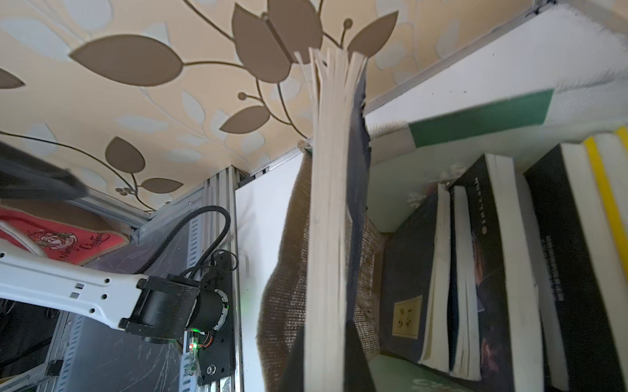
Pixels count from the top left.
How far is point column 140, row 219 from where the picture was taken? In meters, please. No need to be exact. 0.72 m.
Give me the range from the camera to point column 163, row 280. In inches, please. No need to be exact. 14 in.
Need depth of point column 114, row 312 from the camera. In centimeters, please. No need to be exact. 33 cm.
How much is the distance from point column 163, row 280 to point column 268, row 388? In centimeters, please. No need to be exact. 30 cm.
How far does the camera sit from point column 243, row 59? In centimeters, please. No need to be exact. 47 cm.
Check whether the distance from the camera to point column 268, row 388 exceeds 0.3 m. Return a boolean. False
